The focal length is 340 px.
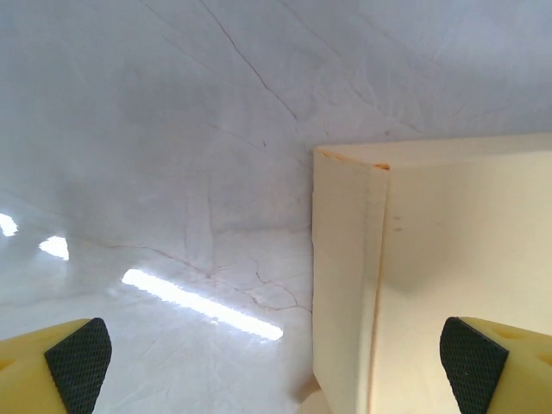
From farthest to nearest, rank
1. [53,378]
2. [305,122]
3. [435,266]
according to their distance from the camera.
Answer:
[305,122] > [435,266] > [53,378]

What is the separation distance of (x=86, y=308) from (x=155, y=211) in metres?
0.043

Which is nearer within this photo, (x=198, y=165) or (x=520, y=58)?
(x=198, y=165)

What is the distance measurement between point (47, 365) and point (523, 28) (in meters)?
0.195

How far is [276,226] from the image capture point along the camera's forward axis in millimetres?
131

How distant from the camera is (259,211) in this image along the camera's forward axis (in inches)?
5.03

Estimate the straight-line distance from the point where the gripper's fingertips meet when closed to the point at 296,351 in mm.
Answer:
64

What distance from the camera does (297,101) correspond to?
121 mm

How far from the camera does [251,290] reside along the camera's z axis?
135 mm

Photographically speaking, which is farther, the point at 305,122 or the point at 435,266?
the point at 305,122

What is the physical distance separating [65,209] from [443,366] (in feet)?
0.406

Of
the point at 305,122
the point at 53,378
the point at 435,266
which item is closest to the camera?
the point at 53,378

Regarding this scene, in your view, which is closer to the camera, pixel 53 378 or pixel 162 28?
pixel 53 378

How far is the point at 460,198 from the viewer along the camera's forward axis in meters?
0.095

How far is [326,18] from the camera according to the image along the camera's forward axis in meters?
0.116

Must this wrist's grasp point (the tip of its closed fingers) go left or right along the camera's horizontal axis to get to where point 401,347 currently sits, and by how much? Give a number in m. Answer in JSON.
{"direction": "right", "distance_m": 0.039}

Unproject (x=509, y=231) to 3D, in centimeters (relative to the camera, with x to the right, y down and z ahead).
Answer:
(7.5, 0.7, 10.5)

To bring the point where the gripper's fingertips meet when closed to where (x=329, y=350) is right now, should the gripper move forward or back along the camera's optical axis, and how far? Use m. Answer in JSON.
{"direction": "forward", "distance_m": 0.035}

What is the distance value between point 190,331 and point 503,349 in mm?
104

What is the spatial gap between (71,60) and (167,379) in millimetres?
120

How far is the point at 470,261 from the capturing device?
0.336 ft

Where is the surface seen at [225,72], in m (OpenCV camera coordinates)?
(-0.015, -0.045, 0.112)

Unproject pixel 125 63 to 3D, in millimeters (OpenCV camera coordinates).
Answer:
(-45, -45, 104)

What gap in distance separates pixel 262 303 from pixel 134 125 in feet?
0.270

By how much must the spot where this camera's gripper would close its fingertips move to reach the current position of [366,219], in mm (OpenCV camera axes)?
(25, -32, -3)

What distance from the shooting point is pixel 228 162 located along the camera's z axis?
12.0cm

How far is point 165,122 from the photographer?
0.111m
